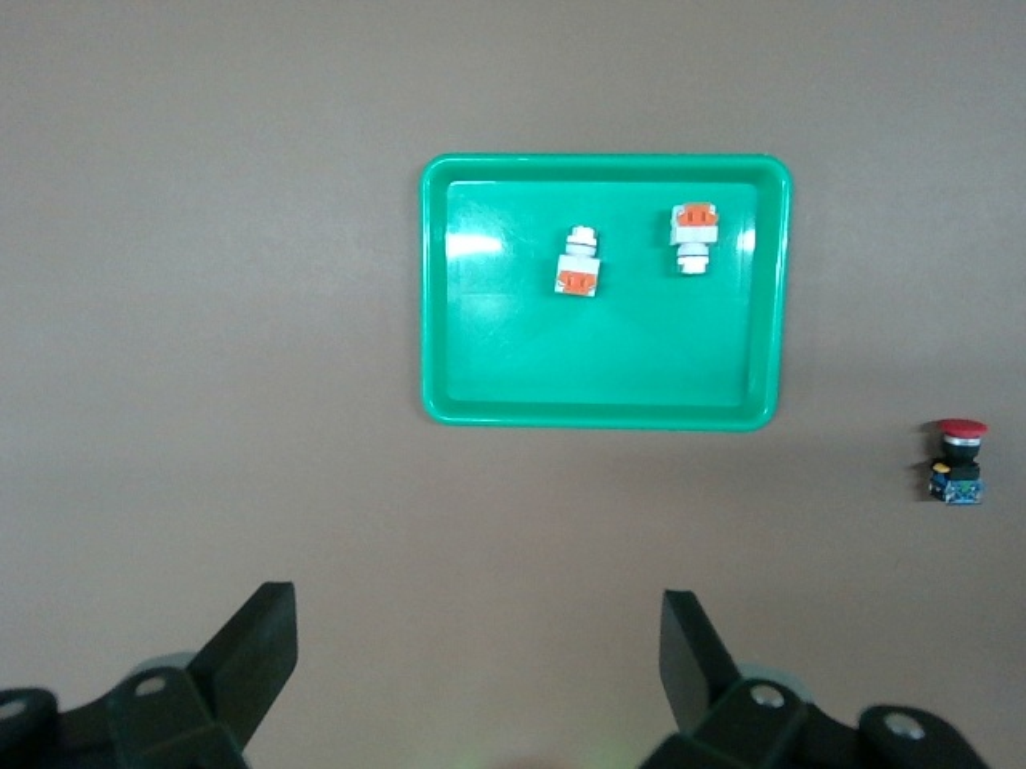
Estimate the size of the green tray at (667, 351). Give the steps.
Physical span: about 33.7 cm
Edges: (421, 291), (782, 293)
Span in the image = sqrt((782 - 421)^2 + (293 - 291)^2) = 361 px
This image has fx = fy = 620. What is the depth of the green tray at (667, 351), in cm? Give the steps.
Distance = focal length * physical span / span in the image = 620 * 33.7 / 361 = 57.9 cm
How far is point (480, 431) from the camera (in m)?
0.628
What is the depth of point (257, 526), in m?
0.654
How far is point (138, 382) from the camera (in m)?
0.635
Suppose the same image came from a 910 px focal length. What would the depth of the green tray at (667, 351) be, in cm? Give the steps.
Distance = focal length * physical span / span in the image = 910 * 33.7 / 361 = 85.0 cm
